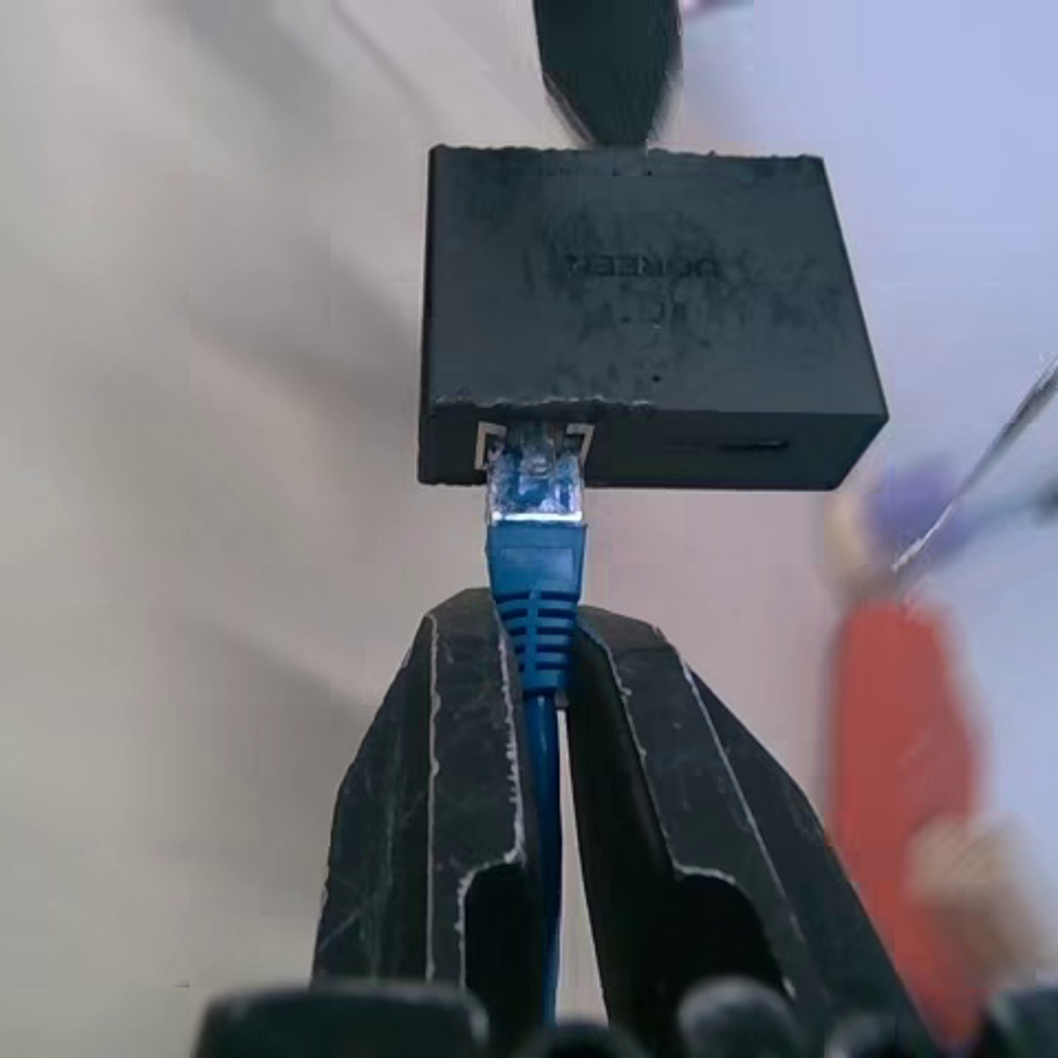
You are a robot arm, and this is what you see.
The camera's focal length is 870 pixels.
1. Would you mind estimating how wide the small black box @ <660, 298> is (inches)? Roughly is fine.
2 in
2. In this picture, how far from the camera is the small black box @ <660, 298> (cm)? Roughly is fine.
11 cm
